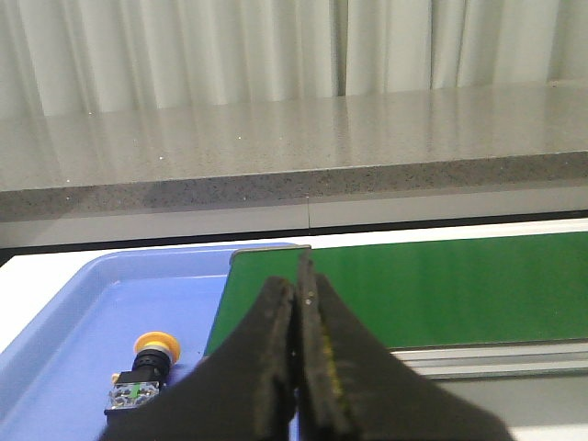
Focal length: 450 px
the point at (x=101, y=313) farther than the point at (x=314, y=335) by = 16.2 in
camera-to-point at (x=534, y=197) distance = 23.9 in
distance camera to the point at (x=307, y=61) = 46.1 in
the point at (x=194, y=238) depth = 25.4 in
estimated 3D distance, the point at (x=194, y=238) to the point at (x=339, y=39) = 28.5 in
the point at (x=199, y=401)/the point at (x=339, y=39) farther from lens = the point at (x=339, y=39)
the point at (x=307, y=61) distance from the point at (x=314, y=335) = 45.5 in
